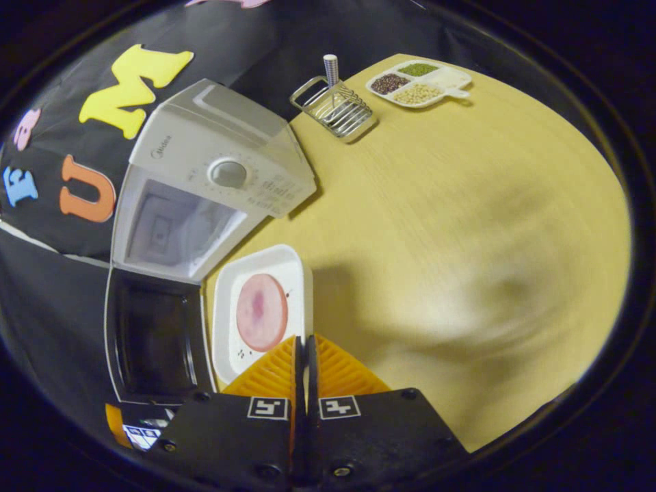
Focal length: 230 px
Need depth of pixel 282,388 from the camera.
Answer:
8.0 cm
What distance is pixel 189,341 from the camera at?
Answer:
39.2 cm
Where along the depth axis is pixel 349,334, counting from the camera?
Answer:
22.0 cm
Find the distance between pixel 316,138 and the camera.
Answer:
35.3 cm
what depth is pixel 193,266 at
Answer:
43.7 cm
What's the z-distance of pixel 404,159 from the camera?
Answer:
23.7 cm
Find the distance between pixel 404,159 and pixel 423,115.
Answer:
9.1 cm
